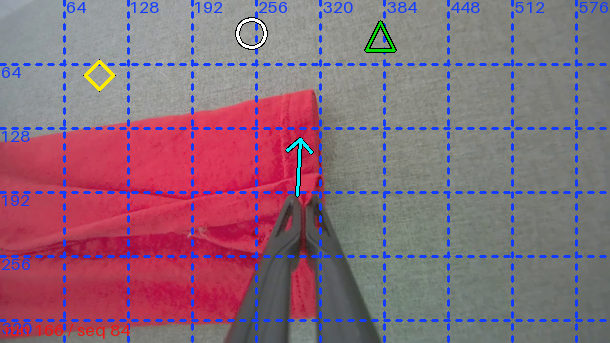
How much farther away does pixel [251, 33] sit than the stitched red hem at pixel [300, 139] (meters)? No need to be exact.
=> Approximately 0.04 m.
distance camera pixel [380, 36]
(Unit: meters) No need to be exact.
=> Approximately 0.14 m.
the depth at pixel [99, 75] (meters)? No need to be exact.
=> Approximately 0.18 m.
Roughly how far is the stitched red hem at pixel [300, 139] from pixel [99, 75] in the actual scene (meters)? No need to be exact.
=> Approximately 0.18 m.
